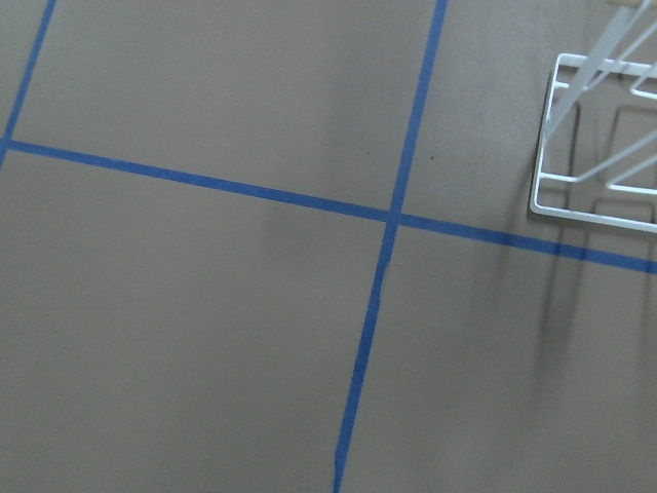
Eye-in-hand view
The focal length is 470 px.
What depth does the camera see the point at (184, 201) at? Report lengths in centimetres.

42.9

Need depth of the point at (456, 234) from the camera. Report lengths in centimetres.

38.5

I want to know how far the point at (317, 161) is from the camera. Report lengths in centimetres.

41.6

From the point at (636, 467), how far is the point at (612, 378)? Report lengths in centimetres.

6.2

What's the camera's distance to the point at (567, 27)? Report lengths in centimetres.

40.2

